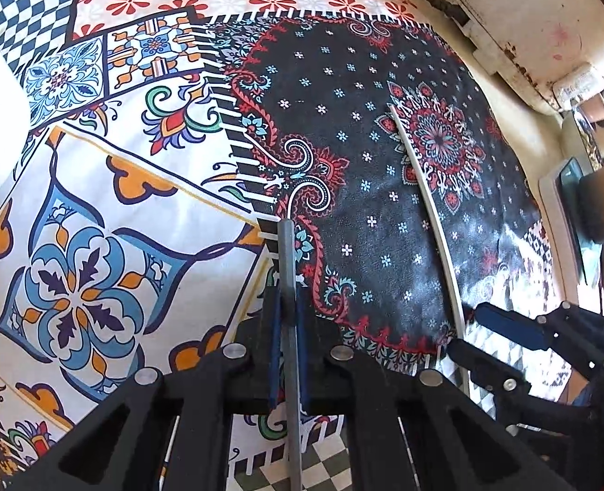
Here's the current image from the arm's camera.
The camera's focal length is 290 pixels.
- Which is the more faraway one, the grey straw at [288, 260] or pixel [166, 404]?
1. pixel [166, 404] 2. the grey straw at [288, 260]
- 2
- Which one is farther, camera-wise: pixel [82, 377] or pixel [253, 388]?
1. pixel [82, 377] 2. pixel [253, 388]
- 1
- Does pixel [345, 166] or pixel [440, 95] sit farther from the camera?
1. pixel [345, 166] 2. pixel [440, 95]
- 2
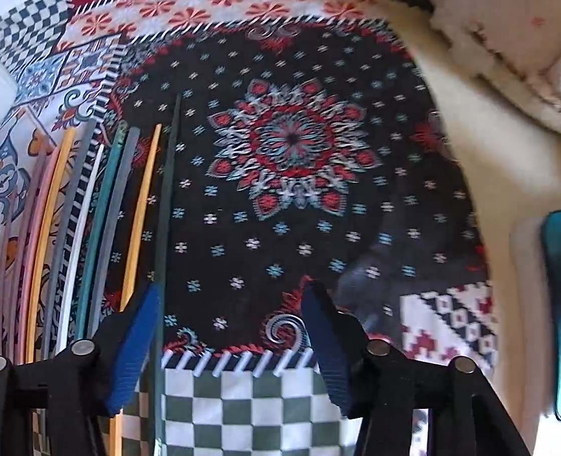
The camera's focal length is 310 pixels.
- Which is the more faraway one, the dark green chopstick at [166, 221] or pixel [230, 408]?
1. pixel [230, 408] 2. the dark green chopstick at [166, 221]
- 2
- Which one is farther, camera-wise: pixel [164, 386] or pixel [70, 80]?
1. pixel [70, 80] 2. pixel [164, 386]
- 1
- Does pixel [96, 381] or pixel [124, 433] sit farther from the camera?
1. pixel [96, 381] 2. pixel [124, 433]
- 2
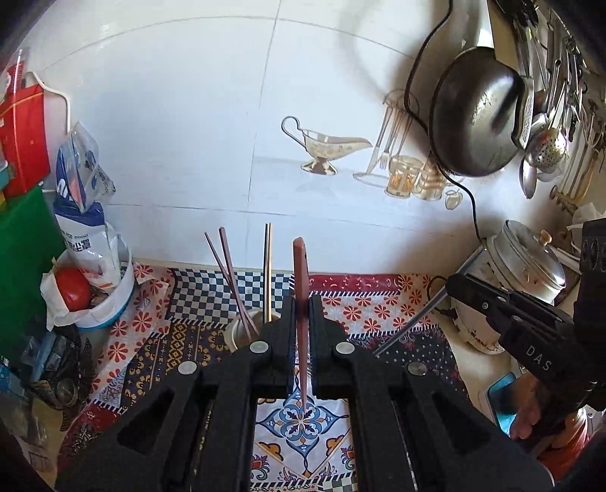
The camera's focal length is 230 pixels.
- Which is the more faraway one, the brown chopstick at [300, 273] or pixel [351, 78]?
1. pixel [351, 78] 2. the brown chopstick at [300, 273]
- 1
- Which one is farther, camera-wise: the patterned cloth at [363, 303] or the white cup at [242, 333]?
1. the patterned cloth 2. the white cup
- 1
- Does the tiled wall at [181, 125] or pixel [328, 298] sit farther from the camera?
1. pixel [328, 298] 2. the tiled wall at [181, 125]
- 1
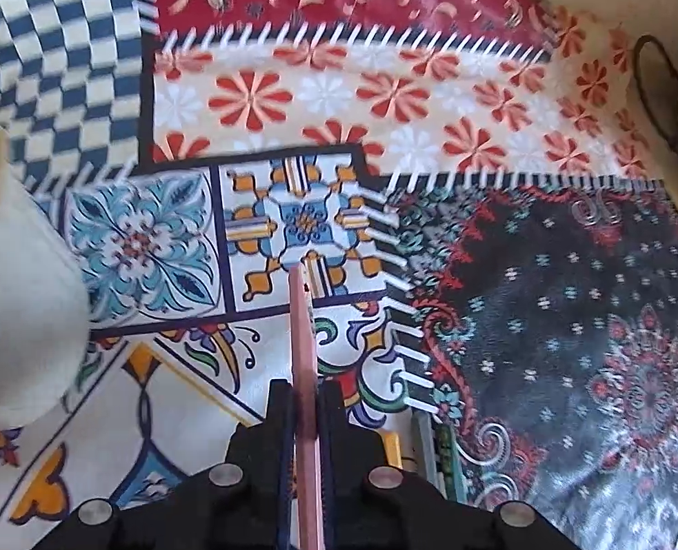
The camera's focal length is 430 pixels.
- Which is the more faraway one, the pink chopstick at [307, 464] or pixel [240, 481]?
1. pixel [240, 481] 2. the pink chopstick at [307, 464]
- 2
- Which one is farther, camera-wise: pixel [2, 249] or pixel [323, 390]?
1. pixel [323, 390] 2. pixel [2, 249]
- 1
